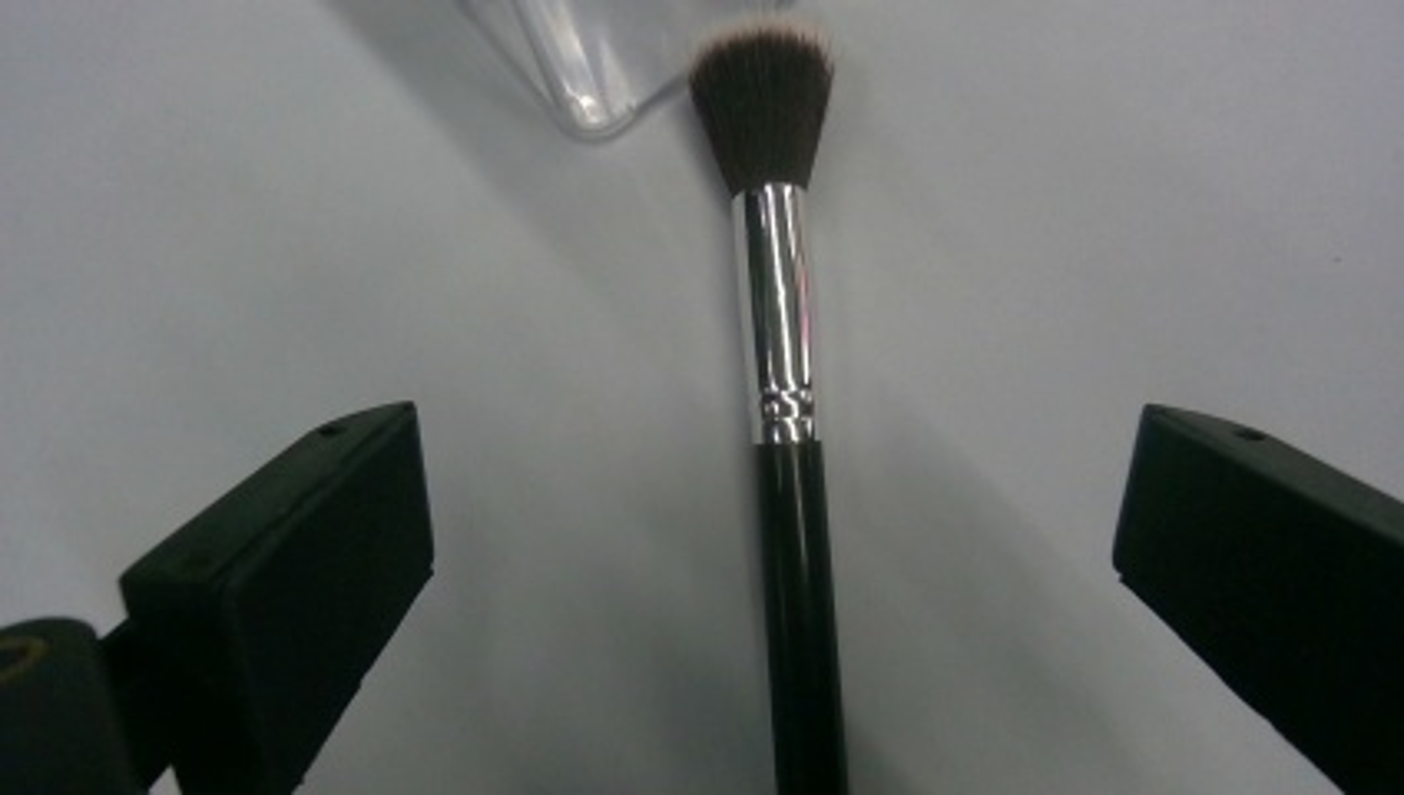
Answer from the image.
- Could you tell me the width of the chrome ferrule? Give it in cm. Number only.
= 1.2
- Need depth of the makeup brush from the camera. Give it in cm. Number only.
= 13.4
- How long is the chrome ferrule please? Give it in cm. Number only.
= 4.7
